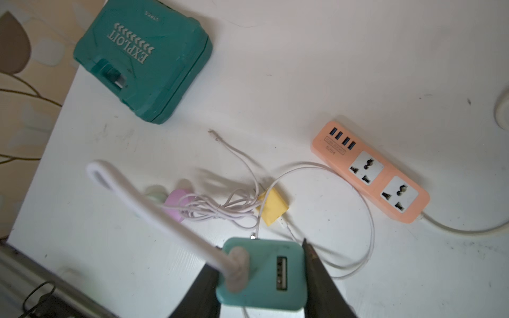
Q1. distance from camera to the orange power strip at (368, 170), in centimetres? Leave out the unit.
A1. 24.6

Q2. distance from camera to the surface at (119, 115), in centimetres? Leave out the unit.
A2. 39.0

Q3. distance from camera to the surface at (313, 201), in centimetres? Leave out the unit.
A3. 28.2

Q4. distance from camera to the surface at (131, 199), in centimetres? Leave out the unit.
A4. 6.5

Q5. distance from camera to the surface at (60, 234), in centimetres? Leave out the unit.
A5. 37.3

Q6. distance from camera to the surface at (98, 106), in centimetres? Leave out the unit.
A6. 40.7

